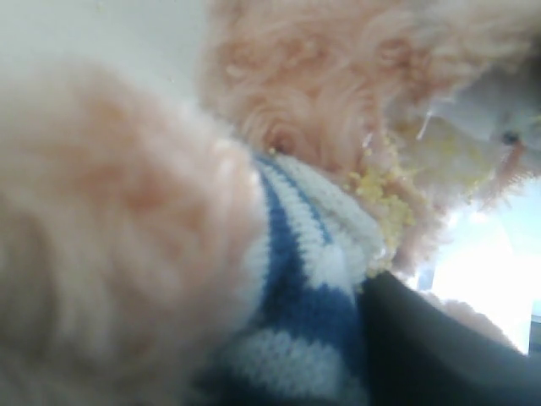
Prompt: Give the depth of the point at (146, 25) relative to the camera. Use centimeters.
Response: It's 22.2 cm away.

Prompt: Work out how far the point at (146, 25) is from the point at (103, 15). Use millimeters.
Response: Roughly 25 mm in a straight line.

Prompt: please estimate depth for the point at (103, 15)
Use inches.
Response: The depth is 8.0 in.

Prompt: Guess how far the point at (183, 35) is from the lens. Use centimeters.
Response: Estimated at 24.3 cm.

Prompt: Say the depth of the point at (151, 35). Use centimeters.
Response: The point at (151, 35) sits about 22.5 cm away.

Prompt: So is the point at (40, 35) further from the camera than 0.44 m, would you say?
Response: no

